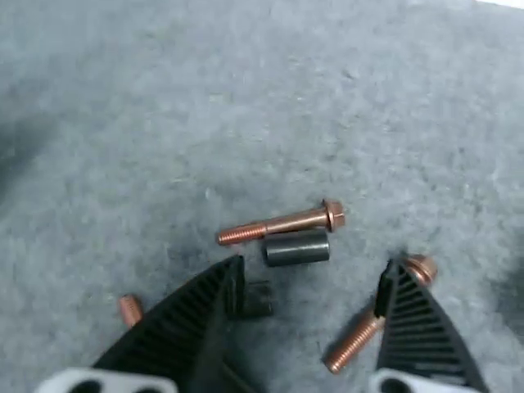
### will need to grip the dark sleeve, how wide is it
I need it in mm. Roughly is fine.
16 mm

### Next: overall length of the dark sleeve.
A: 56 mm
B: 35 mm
B

